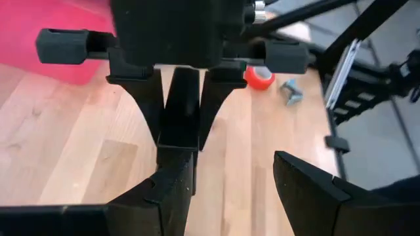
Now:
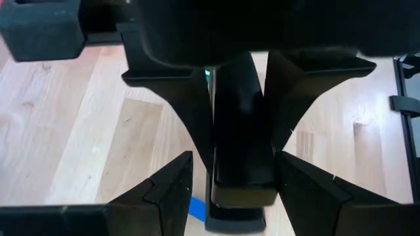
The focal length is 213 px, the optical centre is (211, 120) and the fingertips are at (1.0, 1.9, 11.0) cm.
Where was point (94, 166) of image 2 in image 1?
[73, 198]
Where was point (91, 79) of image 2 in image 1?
[76, 123]
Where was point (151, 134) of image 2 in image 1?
[126, 171]
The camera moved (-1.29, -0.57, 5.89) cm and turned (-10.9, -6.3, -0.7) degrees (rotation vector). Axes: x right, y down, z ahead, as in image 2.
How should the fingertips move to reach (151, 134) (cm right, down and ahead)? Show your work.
In image 1: (126, 171)
Lens distortion: small
With the camera's turn undone = (126, 171) rotated by (10.9, 6.3, 0.7) degrees = (154, 128)
Parallax in y = 128 − 134 = -6 px, too small to triangulate
Depth by eye ≈ 25.4 cm
Right of the camera = (x − centre x) × depth ÷ focal length = (151 − 211) × 25.4 ÷ 213 = -7.2 cm
Down from the camera = (y − centre y) × depth ÷ focal length = (134 − 120) × 25.4 ÷ 213 = 1.7 cm
From the fingertips = (right, down, depth) − fingertips = (-7.2, 1.7, 25.4) − (1.0, 1.9, 11.0) = (-8.2, -0.2, 14.4) cm
Between the fingers? no
